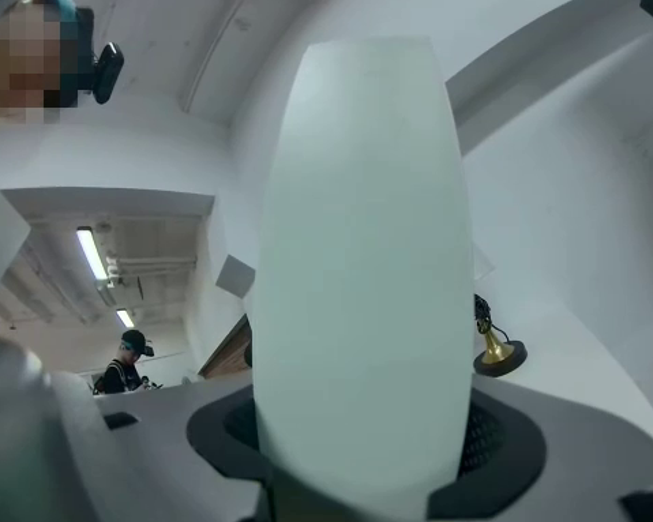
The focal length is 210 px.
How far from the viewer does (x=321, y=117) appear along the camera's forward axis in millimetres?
77

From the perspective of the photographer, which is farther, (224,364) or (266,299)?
(224,364)

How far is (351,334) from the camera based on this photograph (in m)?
0.062

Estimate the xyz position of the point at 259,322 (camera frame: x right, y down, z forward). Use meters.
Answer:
(-0.024, 0.021, 0.070)

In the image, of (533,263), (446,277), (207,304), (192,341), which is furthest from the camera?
(192,341)

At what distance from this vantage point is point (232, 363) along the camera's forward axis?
2471 millimetres

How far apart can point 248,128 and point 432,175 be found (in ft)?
6.036

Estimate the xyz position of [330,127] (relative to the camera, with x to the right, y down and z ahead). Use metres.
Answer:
(0.000, -0.053, 0.075)

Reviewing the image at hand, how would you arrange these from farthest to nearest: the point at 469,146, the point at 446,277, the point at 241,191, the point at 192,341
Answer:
the point at 192,341
the point at 241,191
the point at 469,146
the point at 446,277

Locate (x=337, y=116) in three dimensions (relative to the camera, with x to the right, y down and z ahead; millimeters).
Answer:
(2, -59, 75)

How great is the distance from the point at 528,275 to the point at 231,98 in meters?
2.502

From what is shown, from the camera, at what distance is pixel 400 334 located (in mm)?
59

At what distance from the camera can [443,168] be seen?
63mm

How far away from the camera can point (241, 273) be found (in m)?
1.259

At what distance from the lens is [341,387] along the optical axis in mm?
60

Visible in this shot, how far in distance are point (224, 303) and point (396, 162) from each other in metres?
2.340

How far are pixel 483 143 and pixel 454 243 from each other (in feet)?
2.473

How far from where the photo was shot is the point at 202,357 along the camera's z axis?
11.694 feet

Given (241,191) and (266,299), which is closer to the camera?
(266,299)

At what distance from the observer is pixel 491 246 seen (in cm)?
51.3

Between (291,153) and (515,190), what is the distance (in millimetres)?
712

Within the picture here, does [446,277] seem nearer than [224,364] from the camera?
Yes

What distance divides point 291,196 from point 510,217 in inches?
27.42
